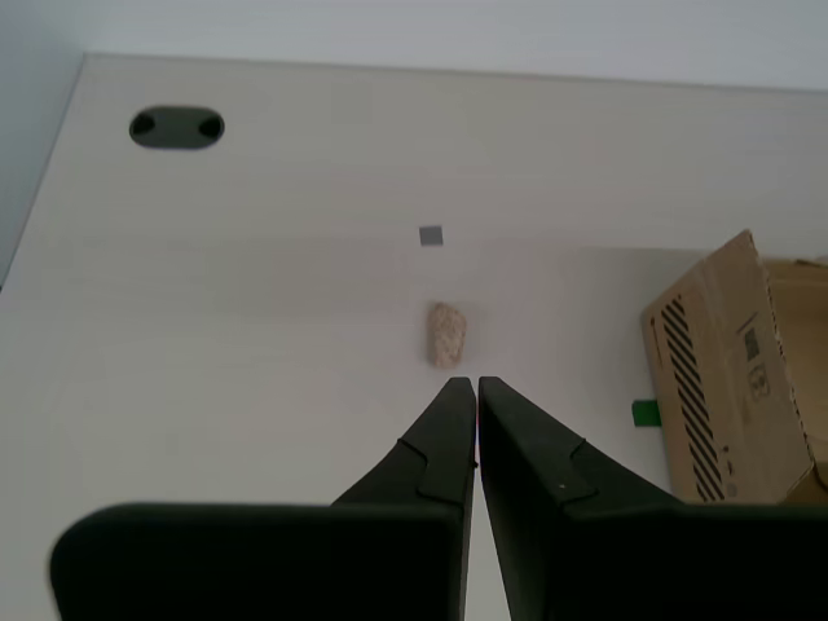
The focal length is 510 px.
Could you tell me the width of the rock seen at (446,322)? Report lengths in centimetres.
3.0cm
How long is the rock seen at (446,322), as best you can tell? Report lengths in centimetres.
5.8cm
What's the length of the vector from the box seen at (738,333) to the rock seen at (446,322)? Report lengths in centimetres.
21.8cm
